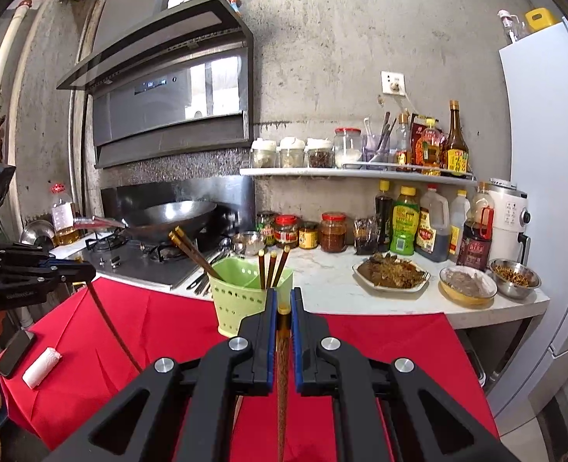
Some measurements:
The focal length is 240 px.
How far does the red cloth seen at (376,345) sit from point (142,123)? About 1139 millimetres apart.
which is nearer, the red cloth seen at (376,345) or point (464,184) It's the red cloth seen at (376,345).
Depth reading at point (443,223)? About 688 millimetres from the camera.
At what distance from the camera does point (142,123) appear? Maybe 838 millimetres.
